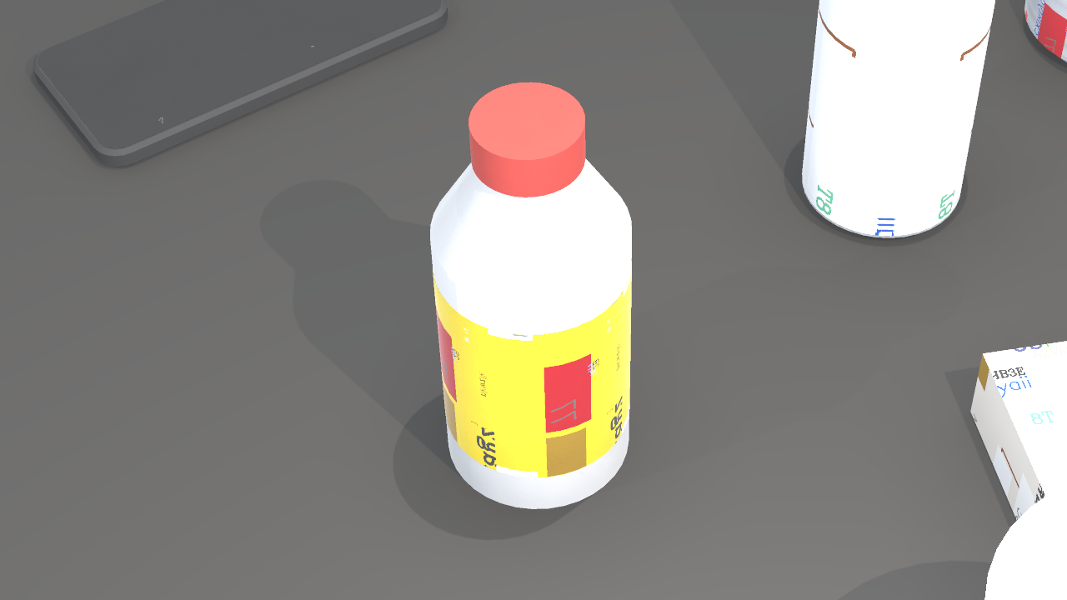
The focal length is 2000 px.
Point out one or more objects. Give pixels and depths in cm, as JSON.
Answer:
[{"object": "bottle", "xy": [533, 305], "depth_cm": 52.4}]

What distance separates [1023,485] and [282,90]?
0.299 m

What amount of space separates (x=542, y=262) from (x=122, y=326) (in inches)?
7.20

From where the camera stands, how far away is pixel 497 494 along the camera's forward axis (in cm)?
58.8

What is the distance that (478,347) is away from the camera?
0.543 m

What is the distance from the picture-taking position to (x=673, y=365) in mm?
625

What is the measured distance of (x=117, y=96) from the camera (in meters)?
0.707

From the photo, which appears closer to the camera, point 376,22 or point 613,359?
point 613,359

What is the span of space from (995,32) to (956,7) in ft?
0.497

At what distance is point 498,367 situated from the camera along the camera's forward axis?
54.5cm

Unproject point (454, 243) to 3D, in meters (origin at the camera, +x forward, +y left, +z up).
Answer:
(0.529, 0.021, 0.015)

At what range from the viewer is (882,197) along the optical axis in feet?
2.107

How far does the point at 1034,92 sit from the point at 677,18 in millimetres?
132

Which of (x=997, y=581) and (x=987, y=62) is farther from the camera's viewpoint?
(x=987, y=62)

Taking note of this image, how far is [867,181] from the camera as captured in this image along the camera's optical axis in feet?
2.097

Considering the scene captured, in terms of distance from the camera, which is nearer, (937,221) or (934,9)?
(934,9)

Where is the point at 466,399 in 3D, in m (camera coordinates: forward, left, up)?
(0.564, 0.019, -0.028)

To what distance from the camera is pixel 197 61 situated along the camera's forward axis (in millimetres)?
720
